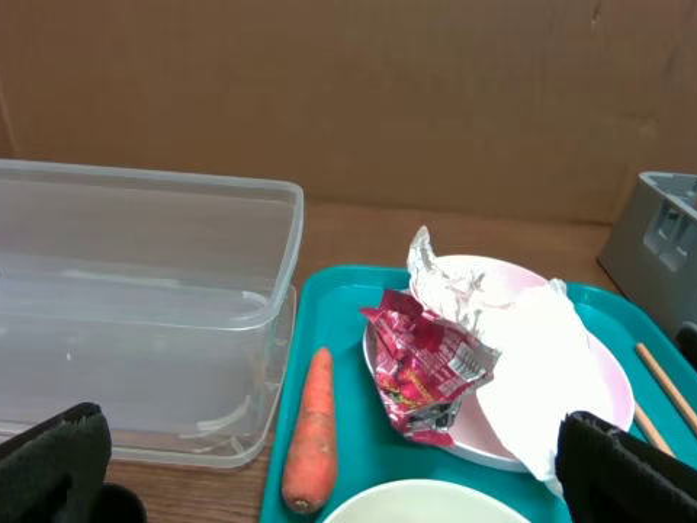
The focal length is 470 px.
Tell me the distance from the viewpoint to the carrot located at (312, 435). The distance from the camera to the carrot located at (312, 435) is 26.1 cm.
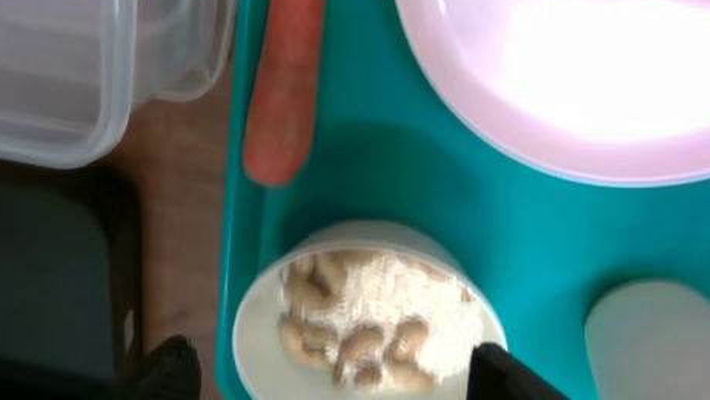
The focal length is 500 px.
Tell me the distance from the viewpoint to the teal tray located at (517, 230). The distance from the camera to the teal tray located at (517, 230) is 23.7 cm.
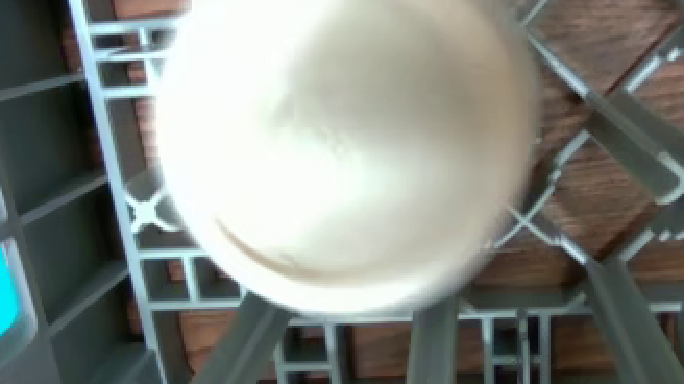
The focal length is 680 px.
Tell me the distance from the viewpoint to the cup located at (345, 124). The distance from the camera to the cup located at (345, 124) is 10.0 cm.
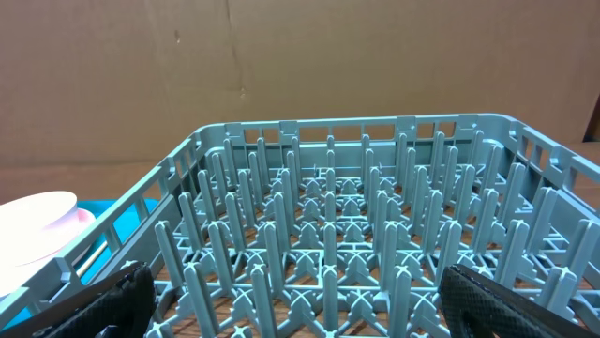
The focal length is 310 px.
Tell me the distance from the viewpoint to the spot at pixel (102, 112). The distance from the camera to the spot at pixel (102, 112) is 61.0 cm.
